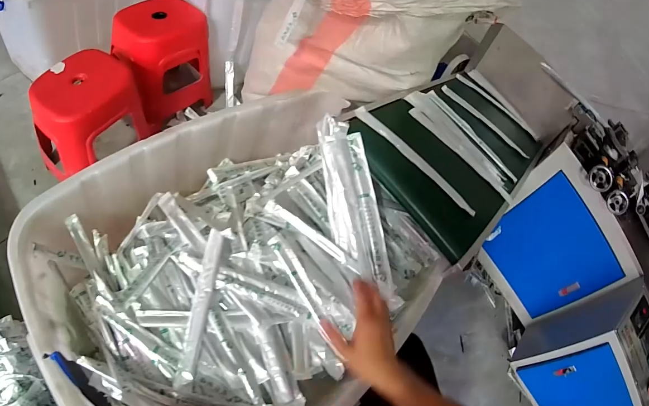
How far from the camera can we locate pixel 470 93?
0.889 meters

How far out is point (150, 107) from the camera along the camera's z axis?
925 mm

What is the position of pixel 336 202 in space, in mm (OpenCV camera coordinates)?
(21, -1, 600)

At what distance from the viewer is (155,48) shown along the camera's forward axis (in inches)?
30.89

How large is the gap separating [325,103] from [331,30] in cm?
17.2

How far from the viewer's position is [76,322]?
463mm

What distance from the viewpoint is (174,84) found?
1.197 m

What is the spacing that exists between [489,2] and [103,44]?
1.223 m

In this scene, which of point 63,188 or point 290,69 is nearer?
point 63,188

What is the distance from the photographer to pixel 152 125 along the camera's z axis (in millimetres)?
982

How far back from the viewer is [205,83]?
1.048m

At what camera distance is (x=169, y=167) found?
1.931ft

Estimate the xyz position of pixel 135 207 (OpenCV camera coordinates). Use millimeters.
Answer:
(-364, 6, 592)

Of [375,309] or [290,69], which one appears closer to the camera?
[375,309]

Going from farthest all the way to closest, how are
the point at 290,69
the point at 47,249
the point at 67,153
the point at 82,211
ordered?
1. the point at 290,69
2. the point at 67,153
3. the point at 82,211
4. the point at 47,249

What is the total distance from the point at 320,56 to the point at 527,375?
3.552ft

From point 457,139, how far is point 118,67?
83.1 cm

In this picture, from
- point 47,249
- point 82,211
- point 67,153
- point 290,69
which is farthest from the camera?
point 290,69

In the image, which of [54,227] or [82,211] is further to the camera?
[82,211]

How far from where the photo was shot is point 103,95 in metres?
0.644

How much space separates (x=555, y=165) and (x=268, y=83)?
2.656 feet

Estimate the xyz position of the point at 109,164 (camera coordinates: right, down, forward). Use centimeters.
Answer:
(-33.5, -6.5, 46.2)

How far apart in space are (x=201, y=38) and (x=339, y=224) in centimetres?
71.4
